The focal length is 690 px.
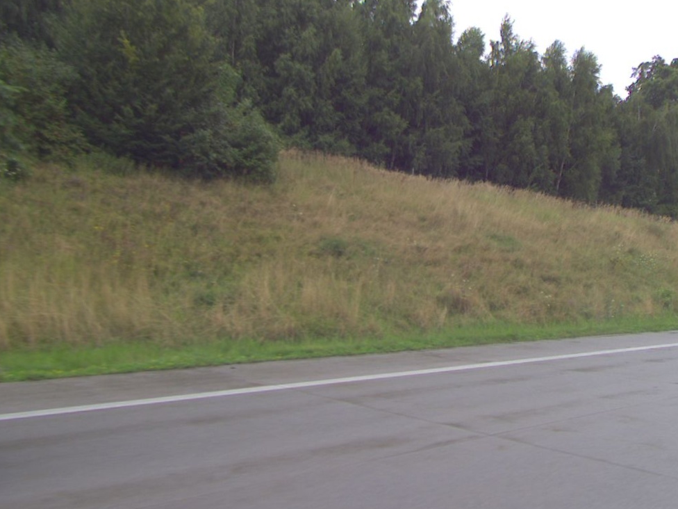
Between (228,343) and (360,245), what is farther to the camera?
(360,245)

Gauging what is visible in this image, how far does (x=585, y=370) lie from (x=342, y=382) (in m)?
4.23

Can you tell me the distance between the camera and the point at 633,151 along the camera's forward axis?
6060 centimetres

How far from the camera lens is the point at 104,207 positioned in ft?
64.2

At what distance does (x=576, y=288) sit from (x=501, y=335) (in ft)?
34.0

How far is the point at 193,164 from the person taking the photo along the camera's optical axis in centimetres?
2538

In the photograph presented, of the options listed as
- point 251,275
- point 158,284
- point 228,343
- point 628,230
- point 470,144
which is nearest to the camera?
point 228,343

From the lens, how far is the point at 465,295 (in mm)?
21894

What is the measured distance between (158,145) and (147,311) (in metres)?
10.5

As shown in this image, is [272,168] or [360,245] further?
[272,168]

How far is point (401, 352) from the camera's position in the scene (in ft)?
46.4

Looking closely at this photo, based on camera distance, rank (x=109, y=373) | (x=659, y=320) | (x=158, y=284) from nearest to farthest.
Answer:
1. (x=109, y=373)
2. (x=158, y=284)
3. (x=659, y=320)

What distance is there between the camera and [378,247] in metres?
24.1

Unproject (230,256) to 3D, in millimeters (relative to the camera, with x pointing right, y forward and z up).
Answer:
(-3116, 20195, -73)

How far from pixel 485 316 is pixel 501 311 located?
115 cm

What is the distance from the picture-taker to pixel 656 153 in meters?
61.4

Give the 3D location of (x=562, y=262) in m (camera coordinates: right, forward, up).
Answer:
(9.37, 28.29, -0.32)

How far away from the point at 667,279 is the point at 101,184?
2475cm

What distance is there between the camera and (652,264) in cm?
3350

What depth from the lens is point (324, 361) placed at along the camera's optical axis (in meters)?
12.7

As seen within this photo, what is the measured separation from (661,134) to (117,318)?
58.1m

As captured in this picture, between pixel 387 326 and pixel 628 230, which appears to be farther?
pixel 628 230

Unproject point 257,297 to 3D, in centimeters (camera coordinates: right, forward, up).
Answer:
(-206, 1780, -106)
